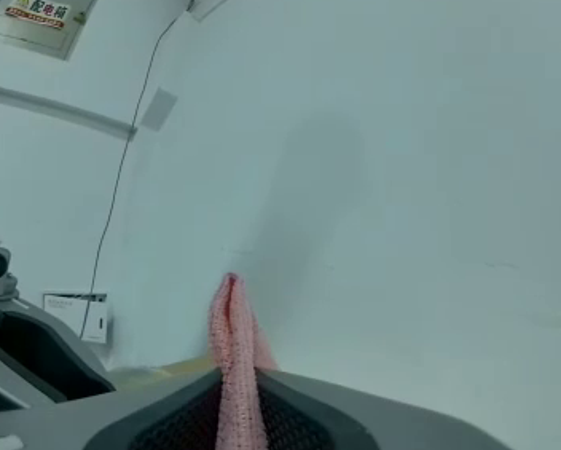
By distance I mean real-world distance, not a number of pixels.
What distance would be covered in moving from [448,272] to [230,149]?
0.612 m

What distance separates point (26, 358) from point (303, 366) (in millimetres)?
476

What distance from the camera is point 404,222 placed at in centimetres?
40.4

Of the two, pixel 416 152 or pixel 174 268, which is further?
pixel 174 268

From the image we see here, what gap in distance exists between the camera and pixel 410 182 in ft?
1.337

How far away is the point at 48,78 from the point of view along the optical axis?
615 mm

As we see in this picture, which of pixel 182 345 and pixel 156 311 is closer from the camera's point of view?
pixel 182 345

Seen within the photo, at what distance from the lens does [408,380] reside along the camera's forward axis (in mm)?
342

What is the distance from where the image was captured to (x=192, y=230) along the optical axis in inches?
28.92

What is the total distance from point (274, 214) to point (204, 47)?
880 millimetres

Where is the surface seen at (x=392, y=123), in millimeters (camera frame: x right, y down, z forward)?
(216, -192, 439)

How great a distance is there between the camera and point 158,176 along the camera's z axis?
92.1 centimetres

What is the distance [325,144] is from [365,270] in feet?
0.899

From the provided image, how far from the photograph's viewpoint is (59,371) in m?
0.095

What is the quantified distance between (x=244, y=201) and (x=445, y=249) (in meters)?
0.459

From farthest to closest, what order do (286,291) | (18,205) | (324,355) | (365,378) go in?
(18,205) → (286,291) → (324,355) → (365,378)

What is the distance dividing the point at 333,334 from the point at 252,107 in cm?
62.1

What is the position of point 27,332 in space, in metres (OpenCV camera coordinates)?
(-0.163, 0.069, 0.095)

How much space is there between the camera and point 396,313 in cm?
38.2

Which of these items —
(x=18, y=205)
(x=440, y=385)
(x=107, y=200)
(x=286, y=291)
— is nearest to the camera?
(x=440, y=385)

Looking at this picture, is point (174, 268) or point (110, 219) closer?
point (174, 268)

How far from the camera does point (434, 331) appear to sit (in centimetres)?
34.1

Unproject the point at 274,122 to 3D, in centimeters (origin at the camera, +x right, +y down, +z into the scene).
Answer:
(-0.9, -26.7, 61.1)
